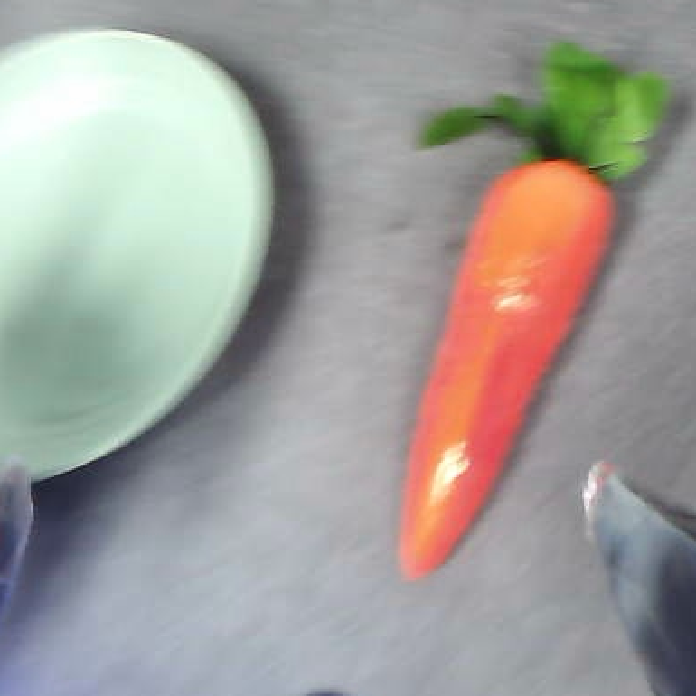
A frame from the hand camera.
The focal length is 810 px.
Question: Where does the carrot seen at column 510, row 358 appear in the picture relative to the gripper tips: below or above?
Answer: Above.

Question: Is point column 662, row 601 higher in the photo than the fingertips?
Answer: Nope.

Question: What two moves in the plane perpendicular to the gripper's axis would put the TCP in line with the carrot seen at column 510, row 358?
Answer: Right: 6.3 cm, down: 3.1 cm.

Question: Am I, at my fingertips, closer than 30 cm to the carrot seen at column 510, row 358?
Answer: Yep.

